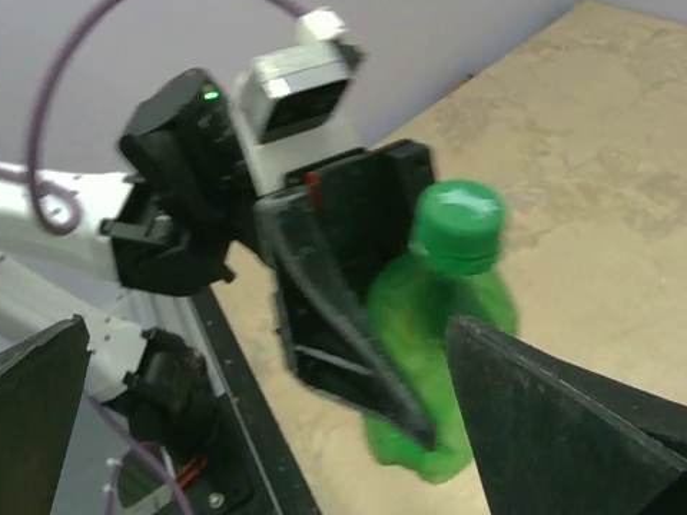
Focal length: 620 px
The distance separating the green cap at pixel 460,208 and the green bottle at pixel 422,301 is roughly 5.2cm.
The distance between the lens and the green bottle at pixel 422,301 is 24.9cm.
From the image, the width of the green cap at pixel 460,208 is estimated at 2.9cm.
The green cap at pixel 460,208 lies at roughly 21.4cm from the camera.
